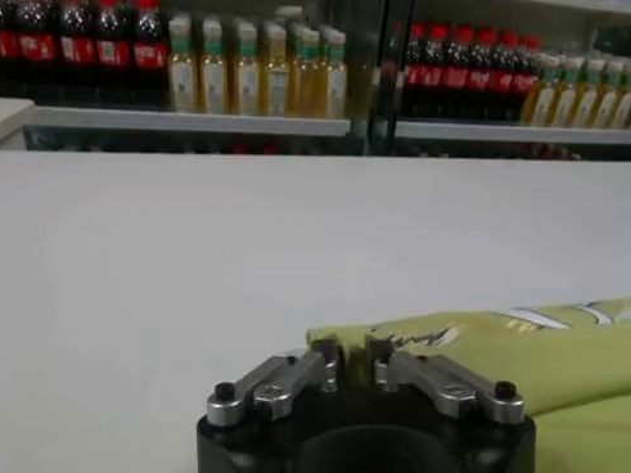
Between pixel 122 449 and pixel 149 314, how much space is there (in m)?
0.096

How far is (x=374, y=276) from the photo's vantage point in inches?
13.17

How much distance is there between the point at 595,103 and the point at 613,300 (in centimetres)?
122.0

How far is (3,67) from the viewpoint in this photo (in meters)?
0.892

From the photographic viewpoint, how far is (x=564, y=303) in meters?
0.324

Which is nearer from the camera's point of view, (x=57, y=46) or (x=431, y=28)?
(x=57, y=46)

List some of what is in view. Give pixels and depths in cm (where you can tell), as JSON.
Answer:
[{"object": "fabric", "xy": [354, 354]}, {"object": "shirt", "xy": [581, 347], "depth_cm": 25.1}]

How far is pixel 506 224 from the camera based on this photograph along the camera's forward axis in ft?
1.462

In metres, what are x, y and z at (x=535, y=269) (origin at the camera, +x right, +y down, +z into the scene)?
(0.195, 0.029, 0.369)

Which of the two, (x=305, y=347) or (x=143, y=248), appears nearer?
(x=305, y=347)

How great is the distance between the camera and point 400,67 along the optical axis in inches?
37.71

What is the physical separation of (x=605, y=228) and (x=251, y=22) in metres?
0.917

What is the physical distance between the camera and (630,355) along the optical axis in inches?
9.89

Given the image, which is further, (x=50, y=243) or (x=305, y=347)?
(x=50, y=243)

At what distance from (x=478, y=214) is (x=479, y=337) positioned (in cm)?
24.3

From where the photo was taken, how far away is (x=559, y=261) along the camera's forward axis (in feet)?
1.263

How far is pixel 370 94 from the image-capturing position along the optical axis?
98.4cm

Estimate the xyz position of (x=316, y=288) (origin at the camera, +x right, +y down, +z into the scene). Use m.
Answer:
(0.001, 0.039, 0.313)
